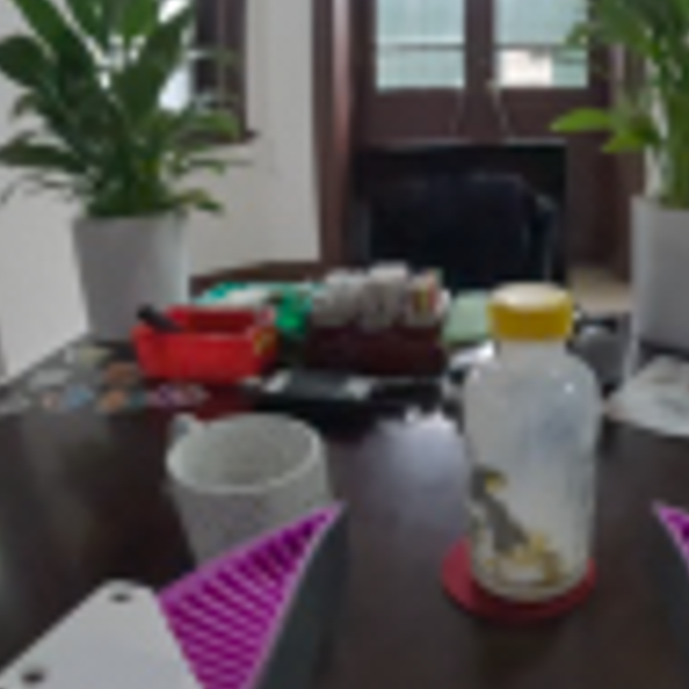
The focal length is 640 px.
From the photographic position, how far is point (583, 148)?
127.81 inches

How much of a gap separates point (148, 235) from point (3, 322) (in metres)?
0.85

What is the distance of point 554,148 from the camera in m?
1.12

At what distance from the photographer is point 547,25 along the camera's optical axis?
313.2cm

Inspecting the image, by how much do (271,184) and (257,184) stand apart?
0.288 ft

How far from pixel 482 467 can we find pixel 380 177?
1.01 metres

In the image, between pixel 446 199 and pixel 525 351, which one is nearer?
pixel 525 351

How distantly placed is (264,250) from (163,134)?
9.692 ft

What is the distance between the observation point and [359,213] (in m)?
1.23

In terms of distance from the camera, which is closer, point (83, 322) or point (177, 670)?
point (177, 670)

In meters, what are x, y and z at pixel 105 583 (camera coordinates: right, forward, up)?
(-0.159, 0.362, -0.153)

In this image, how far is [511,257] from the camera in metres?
1.07

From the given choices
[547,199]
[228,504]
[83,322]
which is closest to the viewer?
[228,504]

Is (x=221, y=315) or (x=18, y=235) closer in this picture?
(x=221, y=315)

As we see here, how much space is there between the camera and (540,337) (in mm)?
277

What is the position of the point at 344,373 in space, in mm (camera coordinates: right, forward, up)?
(-1, 636, -29)

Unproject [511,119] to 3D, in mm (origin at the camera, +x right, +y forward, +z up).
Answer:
(923, 3368, 1280)

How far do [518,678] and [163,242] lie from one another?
25.05 inches

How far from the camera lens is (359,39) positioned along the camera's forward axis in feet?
11.06

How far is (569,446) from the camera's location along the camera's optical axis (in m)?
0.28

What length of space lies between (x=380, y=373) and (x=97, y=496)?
1.019ft

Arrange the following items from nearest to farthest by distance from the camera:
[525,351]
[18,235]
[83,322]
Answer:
1. [525,351]
2. [18,235]
3. [83,322]

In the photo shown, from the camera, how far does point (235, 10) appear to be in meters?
3.12
